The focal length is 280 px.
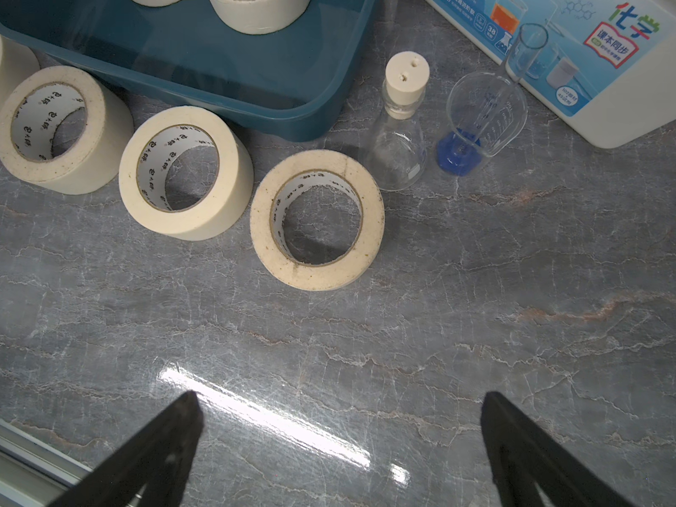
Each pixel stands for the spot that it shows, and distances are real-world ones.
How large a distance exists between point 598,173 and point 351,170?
0.232 metres

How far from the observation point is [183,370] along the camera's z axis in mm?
274

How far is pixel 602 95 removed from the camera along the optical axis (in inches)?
8.77

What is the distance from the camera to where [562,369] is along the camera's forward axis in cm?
24.6

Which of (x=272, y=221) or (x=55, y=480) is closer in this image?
(x=272, y=221)

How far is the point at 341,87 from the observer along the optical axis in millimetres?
231

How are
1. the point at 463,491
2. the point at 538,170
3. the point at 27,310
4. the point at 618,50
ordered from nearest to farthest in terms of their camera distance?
the point at 618,50 → the point at 463,491 → the point at 538,170 → the point at 27,310

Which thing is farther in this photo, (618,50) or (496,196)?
(496,196)

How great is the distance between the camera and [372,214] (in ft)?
0.795

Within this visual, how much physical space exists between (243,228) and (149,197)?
3.56 inches

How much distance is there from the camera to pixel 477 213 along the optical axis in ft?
0.886

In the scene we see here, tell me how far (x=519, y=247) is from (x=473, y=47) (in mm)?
200

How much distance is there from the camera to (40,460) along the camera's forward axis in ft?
0.907

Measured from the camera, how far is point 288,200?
281 millimetres

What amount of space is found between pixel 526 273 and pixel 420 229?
0.100m

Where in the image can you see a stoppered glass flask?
(398, 144)

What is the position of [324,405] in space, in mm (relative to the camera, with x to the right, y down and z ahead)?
(-12, 127, 259)

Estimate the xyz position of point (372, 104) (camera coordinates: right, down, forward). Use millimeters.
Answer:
(36, -144, 294)
